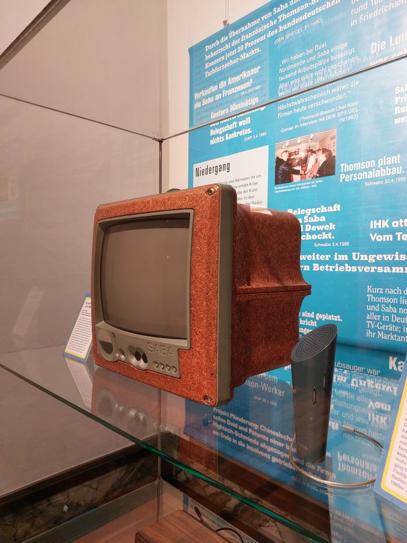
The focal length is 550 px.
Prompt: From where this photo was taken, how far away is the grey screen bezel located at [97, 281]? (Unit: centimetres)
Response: Around 112.1 centimetres.

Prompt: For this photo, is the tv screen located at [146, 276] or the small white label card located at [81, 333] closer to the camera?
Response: The tv screen.

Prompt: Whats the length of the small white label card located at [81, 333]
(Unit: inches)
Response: Around 6.6 inches.

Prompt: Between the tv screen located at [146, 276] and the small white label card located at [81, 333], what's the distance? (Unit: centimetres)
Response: Around 45.3 centimetres.

